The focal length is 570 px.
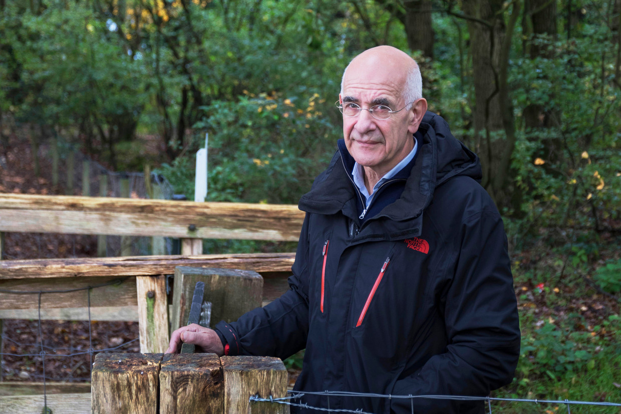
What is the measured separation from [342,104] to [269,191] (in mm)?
4930

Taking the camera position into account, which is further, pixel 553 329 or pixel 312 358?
pixel 553 329

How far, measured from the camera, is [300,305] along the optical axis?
2.29 metres

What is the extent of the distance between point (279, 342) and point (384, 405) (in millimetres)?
583

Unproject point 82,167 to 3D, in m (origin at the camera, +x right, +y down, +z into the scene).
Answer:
(-5.46, -0.95, 13.62)

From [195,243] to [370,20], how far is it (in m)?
10.3

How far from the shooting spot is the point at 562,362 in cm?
459

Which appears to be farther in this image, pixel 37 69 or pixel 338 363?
pixel 37 69

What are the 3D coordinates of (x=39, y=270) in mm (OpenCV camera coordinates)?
(-1281, 302, 2695)

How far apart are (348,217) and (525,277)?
551 centimetres

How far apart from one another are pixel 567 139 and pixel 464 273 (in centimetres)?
701

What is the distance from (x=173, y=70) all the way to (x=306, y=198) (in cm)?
1303

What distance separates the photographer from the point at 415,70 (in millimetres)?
2055

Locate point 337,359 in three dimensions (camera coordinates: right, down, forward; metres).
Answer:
(0.09, 0.51, 1.91)

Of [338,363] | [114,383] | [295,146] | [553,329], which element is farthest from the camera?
[295,146]

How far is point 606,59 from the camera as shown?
790cm

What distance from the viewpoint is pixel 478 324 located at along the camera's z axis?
172 cm

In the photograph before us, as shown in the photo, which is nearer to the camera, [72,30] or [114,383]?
[114,383]

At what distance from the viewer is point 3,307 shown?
9.29 feet

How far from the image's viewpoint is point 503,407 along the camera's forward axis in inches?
159

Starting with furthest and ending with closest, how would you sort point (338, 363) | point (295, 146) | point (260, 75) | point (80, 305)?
point (260, 75)
point (295, 146)
point (80, 305)
point (338, 363)

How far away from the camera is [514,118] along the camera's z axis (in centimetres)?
767

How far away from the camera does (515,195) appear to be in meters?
8.41
